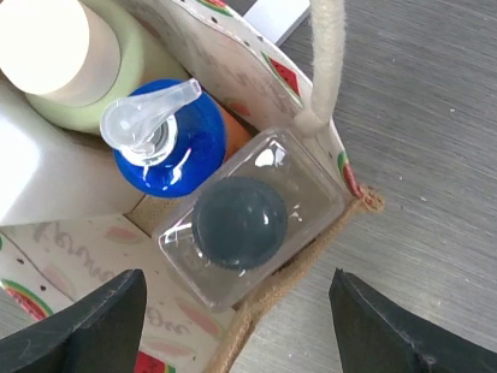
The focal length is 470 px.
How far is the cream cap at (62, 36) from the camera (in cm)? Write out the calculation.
Real span ≈ 4.6 cm
Edges: (21, 88), (86, 7)
Span in pixels = √((86 - 21)² + (88 - 7)²) = 104 px
Distance = focal length × real span / span in pixels = 470 × 4.6 / 104 = 20.8 cm
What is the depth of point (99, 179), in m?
0.270
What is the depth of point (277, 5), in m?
0.320
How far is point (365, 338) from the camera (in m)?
0.109
